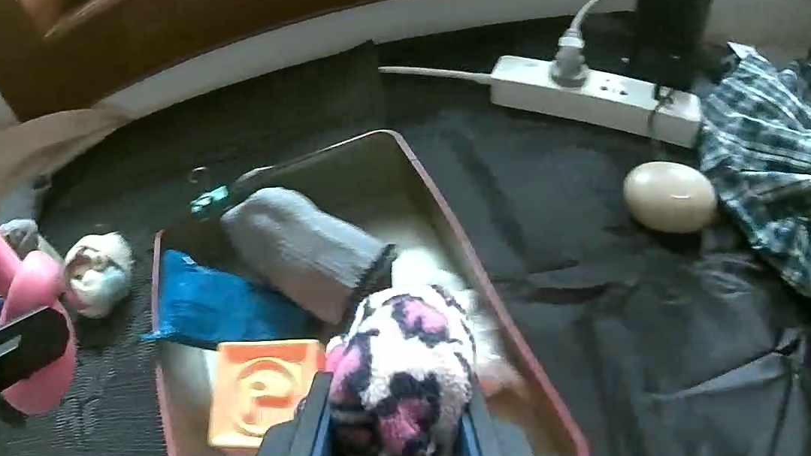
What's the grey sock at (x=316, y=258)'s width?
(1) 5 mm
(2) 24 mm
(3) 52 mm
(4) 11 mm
(3)
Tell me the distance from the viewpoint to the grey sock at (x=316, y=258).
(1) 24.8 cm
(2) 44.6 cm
(1)
